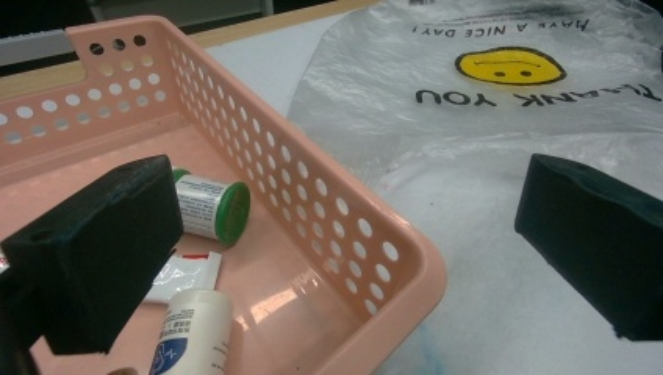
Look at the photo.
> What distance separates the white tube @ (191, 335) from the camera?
146 mm
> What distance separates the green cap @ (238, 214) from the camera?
210 mm
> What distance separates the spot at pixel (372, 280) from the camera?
157 mm
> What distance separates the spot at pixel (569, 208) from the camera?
70 mm
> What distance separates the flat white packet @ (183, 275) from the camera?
189 mm
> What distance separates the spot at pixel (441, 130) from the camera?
306 mm
